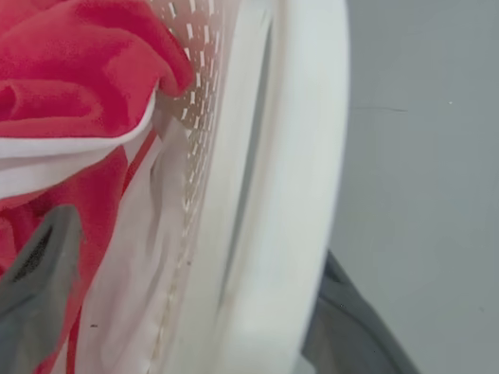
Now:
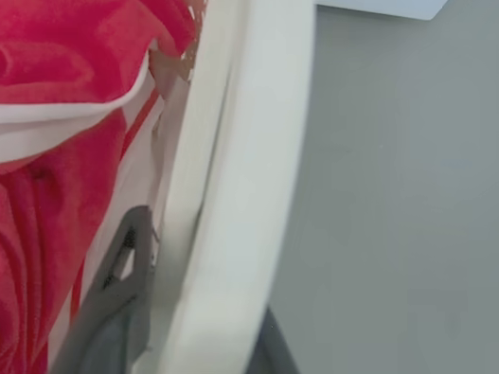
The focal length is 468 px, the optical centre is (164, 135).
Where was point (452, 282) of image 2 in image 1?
out of view
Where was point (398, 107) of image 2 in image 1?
[464, 134]
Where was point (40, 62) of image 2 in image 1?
moved
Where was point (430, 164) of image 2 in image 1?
out of view
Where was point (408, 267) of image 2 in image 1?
out of view
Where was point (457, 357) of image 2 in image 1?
out of view
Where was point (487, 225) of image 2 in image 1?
out of view
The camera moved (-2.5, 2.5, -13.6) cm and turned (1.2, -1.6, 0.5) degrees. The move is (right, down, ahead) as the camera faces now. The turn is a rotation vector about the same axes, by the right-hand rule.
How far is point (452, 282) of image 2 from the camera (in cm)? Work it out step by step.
Match in image 1: out of view, so can't triangulate
Depth ≈ 32.9 cm
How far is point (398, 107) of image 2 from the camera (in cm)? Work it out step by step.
Match in image 1: (464, 134)
Lens distortion: small
Without the rotation = (464, 134) rotated by (-1.2, 1.6, -0.5) degrees = (483, 141)
Disparity in x = 483 - 398 = 85 px
Pixels from centre = 483 - 164 = 319 px
Depth = (focal length * move right - pixels from centre * move ahead) / disparity = (468 * (-2.5) - 319 * (-13.6)) / 85 = (-1170 - (-4338.4)) / 85 = 3168.4 / 85 = 37.3 cm
